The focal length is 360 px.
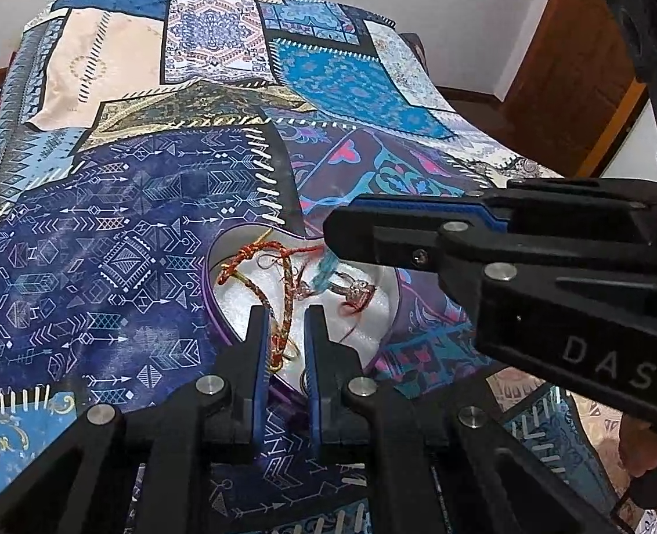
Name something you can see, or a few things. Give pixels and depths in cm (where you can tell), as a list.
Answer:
- teal tassel [325, 271]: 18.3 cm
- heart-shaped tin [213, 318]: 15.4 cm
- braided red-gold cord bracelet [285, 312]
- patchwork bedspread [105, 259]: 16.7 cm
- wooden door [575, 44]
- silver charm [357, 291]: 18.1 cm

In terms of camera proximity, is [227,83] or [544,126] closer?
[227,83]

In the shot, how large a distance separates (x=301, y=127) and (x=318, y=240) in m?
0.123

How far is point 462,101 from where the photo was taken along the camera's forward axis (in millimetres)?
1884

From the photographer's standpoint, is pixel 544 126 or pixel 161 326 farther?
pixel 544 126

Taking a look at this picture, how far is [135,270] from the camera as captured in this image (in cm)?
17.1

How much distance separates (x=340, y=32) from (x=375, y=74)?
12.2 cm

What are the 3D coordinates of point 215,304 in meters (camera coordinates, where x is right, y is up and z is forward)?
(-0.049, -0.017, 0.151)

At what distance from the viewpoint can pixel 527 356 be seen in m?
0.061

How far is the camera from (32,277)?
5.84 inches

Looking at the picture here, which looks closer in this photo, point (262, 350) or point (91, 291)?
point (262, 350)

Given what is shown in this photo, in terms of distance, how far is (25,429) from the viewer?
0.119 meters

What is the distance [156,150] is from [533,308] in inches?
9.13

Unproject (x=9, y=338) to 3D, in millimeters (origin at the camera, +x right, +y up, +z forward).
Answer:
(-170, -46, 134)

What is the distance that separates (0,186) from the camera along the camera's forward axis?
7.45 inches

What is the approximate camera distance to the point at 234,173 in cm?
21.9

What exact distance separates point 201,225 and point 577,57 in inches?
83.48

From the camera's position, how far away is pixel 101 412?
0.208ft
